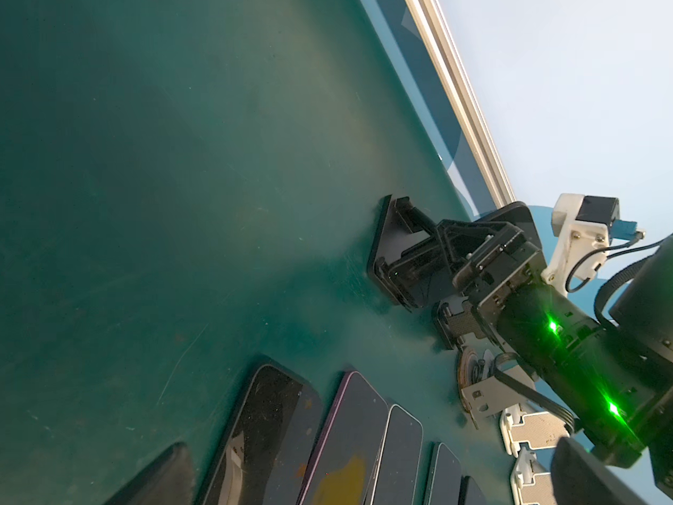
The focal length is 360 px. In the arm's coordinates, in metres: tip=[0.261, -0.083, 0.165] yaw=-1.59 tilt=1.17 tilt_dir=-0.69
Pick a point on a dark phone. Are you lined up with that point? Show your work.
Dark phone: pixel (246, 501)
Spot straight below the gripper: (121, 409)
Offset right in the picture ≈ 0.079 m
Offset up in the picture ≈ -0.054 m
Picture right, in the arm's axes = (cos(yaw), sin(yaw)) = (cos(-1.59), sin(-1.59)) = (-0.019, -1.000)
Picture up, in the arm's axes = (-sin(yaw), cos(yaw)) = (1.000, -0.019)
Move = offset right · picture right + offset up · picture up = 0.079 · (-0.019, -1.000) + (-0.054) · (1.000, -0.019) = (-0.056, -0.078) m
New position = tip + move = (0.261, -0.083) + (-0.056, -0.078) = (0.205, -0.161) m
Distance to move = √((-0.056)² + (-0.078)²) = 0.096 m
Lined up (within 0.02 m)? 0.096 ≥ 0.02, so no
